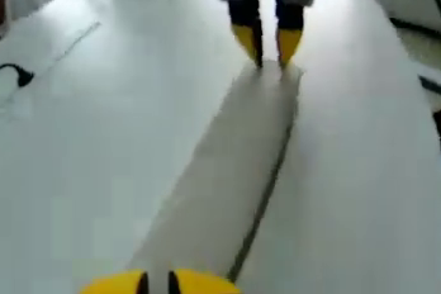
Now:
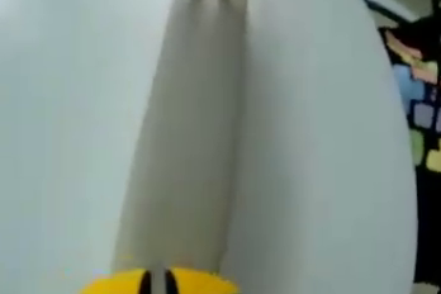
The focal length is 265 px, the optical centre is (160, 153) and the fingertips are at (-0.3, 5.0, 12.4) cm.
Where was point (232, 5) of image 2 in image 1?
[288, 85]
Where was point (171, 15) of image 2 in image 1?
[232, 88]
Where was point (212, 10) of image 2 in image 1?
[269, 88]
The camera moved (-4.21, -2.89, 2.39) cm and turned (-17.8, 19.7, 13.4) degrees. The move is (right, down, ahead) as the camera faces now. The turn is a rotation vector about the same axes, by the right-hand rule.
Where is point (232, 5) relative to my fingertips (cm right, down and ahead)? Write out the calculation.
Same point in image 1: (288, 85)
Lens distortion: noticeable, but triangulation still works here
Without the rotation = (288, 85) rotated by (17.8, -19.7, -13.4) degrees = (170, -22)
Disparity in x = 170 - 232 = -62 px
Pixels from centre = 170 - 160 = 10 px
Depth = (focal length · move right - pixels from centre · move ahead) / disparity = (265 · (-4.21) - 10 · 2.39) / (-62) = (-1115.65 - 23.9) / (-62) = -1139.55 / (-62) = 18.4 cm
Right of the camera ≈ 5.8 cm
Down from the camera ≈ -11.9 cm
Offset = (right, down, depth) - fingertips = (5.8, -11.9, 18.4) - (-0.3, 5.0, 12.4) = (6.1, -16.9, 6.0) cm
If I closed now, would that point be between the fingertips? no
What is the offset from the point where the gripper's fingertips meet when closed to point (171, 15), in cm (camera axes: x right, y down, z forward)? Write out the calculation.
Same point in image 1: (232, 88)
Lens distortion: noticeable, but triangulation still works here
Without the rotation = (232, 88) rotated by (17.8, -19.7, -13.4) degrees = (113, -13)
Disparity in x = 113 - 171 = -58 px
Pixels from centre = 113 - 160 = -47 px
Depth = (focal length · move right - pixels from centre · move ahead) / disparity = (265 · (-4.21) - (-47) · 2.39) / (-58) = (-1115.65 - (-112.33)) / (-58) = -1003.32 / (-58) = 17.3 cm
Right of the camera ≈ 0.8 cm
Down from the camera ≈ -9.9 cm
Offset = (right, down, depth) - fingertips = (0.8, -9.9, 17.3) - (-0.3, 5.0, 12.4) = (1.1, -14.9, 4.9) cm
If I closed now, would that point be between the fingertips? no
